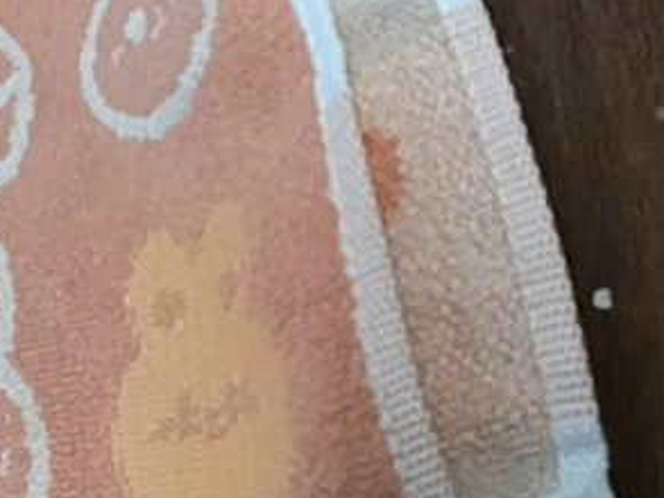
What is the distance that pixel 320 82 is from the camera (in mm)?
113

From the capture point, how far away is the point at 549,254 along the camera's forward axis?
95mm

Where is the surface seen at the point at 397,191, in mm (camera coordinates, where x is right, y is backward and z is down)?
(9, -108, -8)

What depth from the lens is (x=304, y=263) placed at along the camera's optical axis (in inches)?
4.38

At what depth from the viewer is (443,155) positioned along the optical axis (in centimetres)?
10.4

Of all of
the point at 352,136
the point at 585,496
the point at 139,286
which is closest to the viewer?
the point at 585,496

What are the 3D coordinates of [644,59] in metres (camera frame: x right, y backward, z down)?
(0.040, -0.090, -0.025)

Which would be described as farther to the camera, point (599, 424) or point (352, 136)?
point (352, 136)

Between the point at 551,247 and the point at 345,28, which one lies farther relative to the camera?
the point at 345,28

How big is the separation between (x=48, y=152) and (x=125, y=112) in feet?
0.08

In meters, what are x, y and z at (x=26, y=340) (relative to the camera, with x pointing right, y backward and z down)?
(-0.062, -0.146, 0.018)

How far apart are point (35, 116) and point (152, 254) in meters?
0.05

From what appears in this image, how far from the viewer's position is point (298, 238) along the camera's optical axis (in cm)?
11.3

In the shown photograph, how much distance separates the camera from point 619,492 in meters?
0.09

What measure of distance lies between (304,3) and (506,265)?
53 millimetres

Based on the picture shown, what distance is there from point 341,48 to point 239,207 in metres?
0.03

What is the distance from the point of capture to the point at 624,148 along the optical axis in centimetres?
9.1

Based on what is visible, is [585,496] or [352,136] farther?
[352,136]

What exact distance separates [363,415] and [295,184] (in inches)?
1.41

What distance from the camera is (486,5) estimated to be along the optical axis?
10.5 cm

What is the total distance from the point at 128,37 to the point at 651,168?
10.1cm

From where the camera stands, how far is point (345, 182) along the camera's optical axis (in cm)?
11.0

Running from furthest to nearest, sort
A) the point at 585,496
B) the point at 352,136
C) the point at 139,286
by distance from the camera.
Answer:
the point at 139,286
the point at 352,136
the point at 585,496
